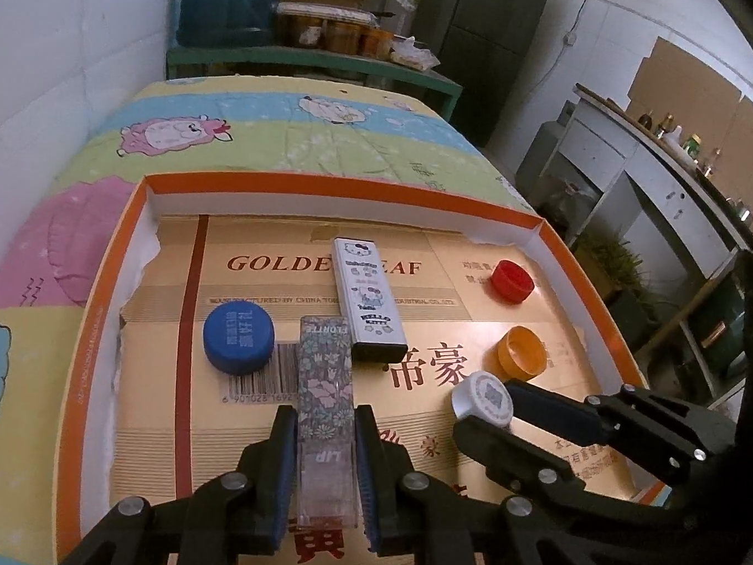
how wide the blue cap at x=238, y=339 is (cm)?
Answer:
Approximately 2.8 centimeters.
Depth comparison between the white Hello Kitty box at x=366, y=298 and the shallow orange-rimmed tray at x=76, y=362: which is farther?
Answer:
The white Hello Kitty box.
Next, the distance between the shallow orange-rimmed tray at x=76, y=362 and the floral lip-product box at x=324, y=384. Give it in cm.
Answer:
About 9.1 centimeters apart.
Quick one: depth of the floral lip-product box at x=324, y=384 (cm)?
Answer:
It's 12.0 centimeters away.
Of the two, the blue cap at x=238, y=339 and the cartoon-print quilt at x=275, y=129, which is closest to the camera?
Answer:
The blue cap is in front.
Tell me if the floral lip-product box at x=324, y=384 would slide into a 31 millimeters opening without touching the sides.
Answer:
yes
